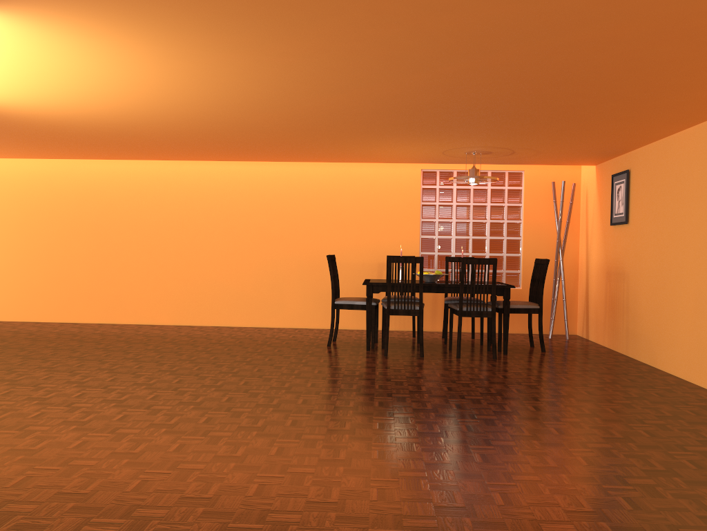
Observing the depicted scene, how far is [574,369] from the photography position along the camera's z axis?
447 cm

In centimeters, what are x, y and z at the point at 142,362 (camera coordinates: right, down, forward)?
(-153, 70, 443)

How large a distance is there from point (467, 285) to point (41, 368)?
3153 mm

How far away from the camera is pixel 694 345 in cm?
406

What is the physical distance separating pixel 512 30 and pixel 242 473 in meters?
2.00

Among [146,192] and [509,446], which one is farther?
[146,192]

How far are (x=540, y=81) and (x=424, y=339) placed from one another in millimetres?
3257

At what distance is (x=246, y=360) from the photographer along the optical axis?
4591mm

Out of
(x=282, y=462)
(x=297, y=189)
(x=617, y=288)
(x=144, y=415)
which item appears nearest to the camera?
(x=282, y=462)

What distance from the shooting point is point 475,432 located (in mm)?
2848

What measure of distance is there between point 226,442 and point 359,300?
2784 millimetres

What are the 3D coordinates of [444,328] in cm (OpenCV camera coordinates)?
(89, 61, 597)

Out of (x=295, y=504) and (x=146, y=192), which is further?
(x=146, y=192)

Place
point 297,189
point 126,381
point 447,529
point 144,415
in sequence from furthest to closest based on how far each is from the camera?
point 297,189 > point 126,381 > point 144,415 > point 447,529

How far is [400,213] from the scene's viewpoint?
6.50 meters

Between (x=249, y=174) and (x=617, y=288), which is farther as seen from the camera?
(x=249, y=174)

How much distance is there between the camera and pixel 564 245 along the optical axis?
6.18 metres

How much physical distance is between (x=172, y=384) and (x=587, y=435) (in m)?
2.36

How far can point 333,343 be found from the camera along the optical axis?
5499mm

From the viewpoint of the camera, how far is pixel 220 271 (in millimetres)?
6592

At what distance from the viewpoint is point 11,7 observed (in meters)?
2.28

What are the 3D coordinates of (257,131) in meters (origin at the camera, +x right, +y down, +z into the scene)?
(-0.72, -1.00, 4.56)

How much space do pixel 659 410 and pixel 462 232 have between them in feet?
11.2
